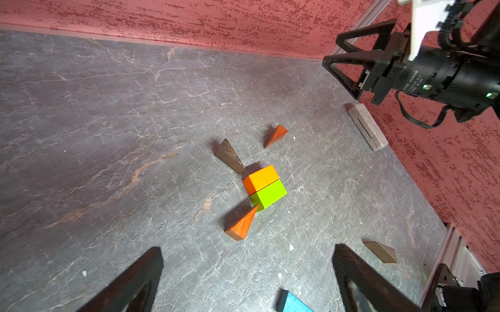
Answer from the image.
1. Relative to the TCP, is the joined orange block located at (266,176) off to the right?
yes
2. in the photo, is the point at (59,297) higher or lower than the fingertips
The point at (59,297) is lower in the photo.
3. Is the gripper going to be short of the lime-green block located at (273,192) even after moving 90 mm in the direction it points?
yes
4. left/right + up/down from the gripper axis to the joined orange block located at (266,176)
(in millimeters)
You'd move 34 mm right and 92 mm down.
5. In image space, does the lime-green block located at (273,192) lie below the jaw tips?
No.
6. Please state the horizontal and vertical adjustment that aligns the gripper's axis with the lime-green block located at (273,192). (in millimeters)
Move the gripper 46 mm right and 112 mm down.
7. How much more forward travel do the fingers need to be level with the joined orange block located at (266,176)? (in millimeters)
It's 211 mm.
